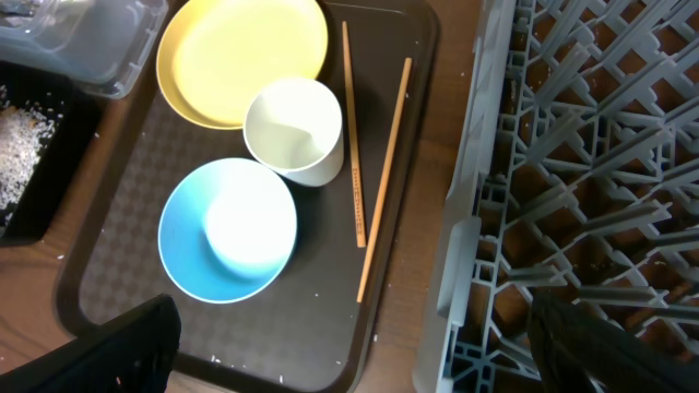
Swiping the cup toward the gripper: left or right, from the camera's view? Answer: right
Which direction in the picture, left or right, would the cup travel if it were pushed directly toward the gripper? Answer: right
